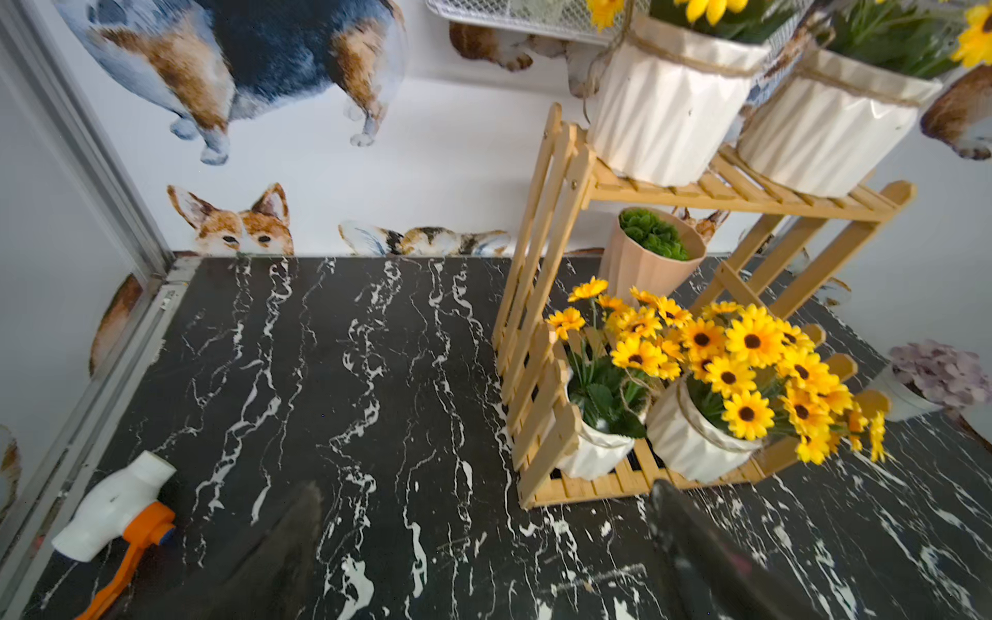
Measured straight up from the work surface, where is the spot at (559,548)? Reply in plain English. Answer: The spot at (559,548) is 0.0 cm above the work surface.
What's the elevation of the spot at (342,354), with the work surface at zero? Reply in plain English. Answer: Measured up from the work surface, the spot at (342,354) is at 0.0 cm.
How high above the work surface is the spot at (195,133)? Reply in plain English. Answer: The spot at (195,133) is 16.0 cm above the work surface.
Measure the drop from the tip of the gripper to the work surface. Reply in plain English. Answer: The fingertips are 27.6 cm off the work surface.
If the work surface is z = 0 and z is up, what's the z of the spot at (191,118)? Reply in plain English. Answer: Relative to the work surface, the height of the spot at (191,118) is 17.7 cm.
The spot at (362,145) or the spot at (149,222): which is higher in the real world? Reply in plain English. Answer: The one that's higher is the spot at (362,145).
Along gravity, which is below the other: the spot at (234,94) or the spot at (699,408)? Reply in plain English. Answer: The one that's lower is the spot at (699,408).
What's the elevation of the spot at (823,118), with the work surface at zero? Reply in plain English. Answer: Relative to the work surface, the height of the spot at (823,118) is 32.7 cm.
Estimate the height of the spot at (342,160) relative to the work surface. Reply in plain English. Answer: The spot at (342,160) is 13.7 cm above the work surface.
